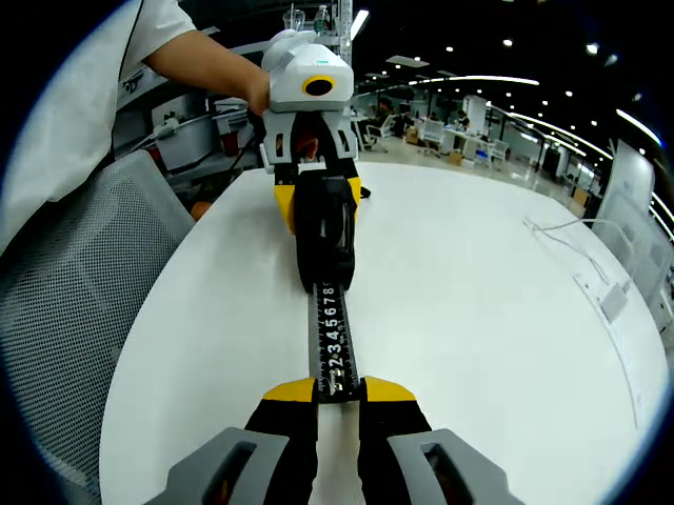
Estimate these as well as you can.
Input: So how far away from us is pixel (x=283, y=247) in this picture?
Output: 242 millimetres
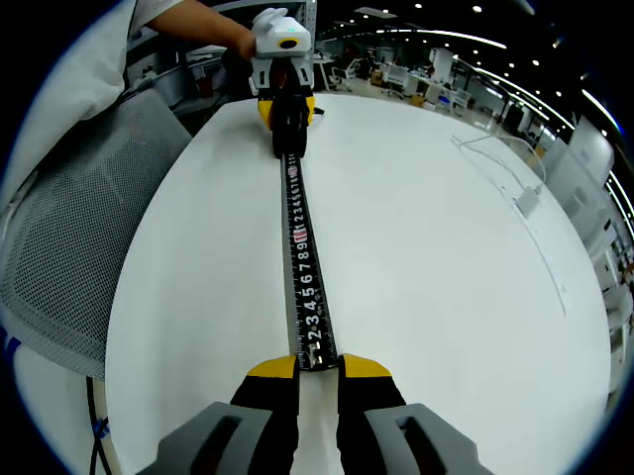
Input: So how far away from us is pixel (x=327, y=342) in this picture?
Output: 118 millimetres
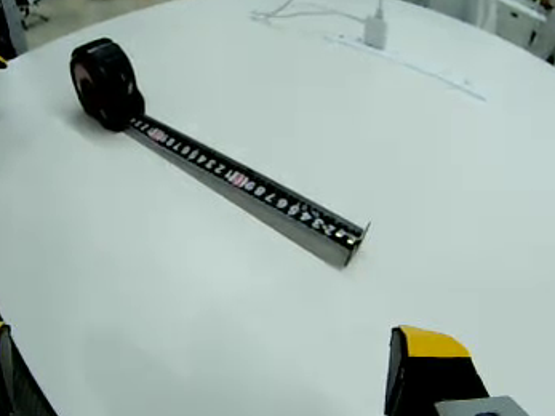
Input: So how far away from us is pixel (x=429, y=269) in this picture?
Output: 217 millimetres
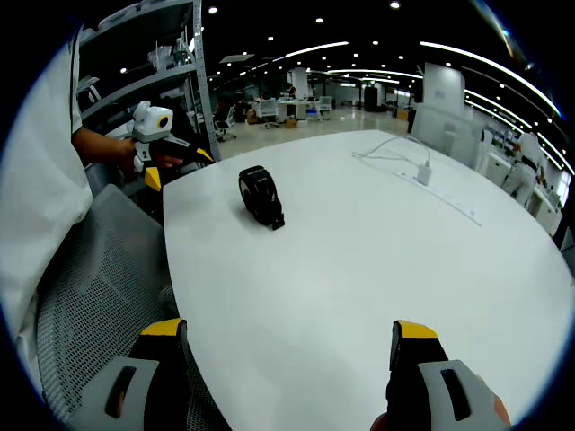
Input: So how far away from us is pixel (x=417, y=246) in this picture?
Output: 249 millimetres
